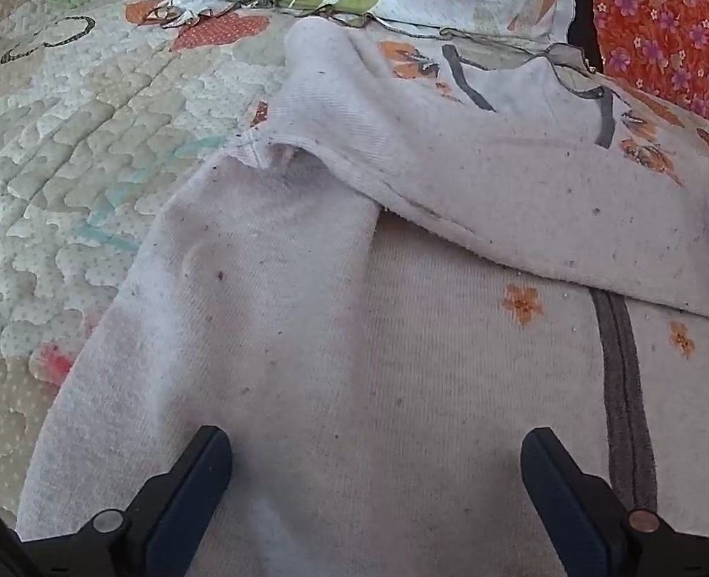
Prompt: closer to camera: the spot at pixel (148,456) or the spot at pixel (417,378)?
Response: The spot at pixel (148,456).

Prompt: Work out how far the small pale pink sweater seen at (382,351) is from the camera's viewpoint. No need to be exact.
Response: Roughly 0.14 m.

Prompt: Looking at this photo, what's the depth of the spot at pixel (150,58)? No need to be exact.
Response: Roughly 0.28 m.

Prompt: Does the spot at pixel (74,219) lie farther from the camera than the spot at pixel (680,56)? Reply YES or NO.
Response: NO.

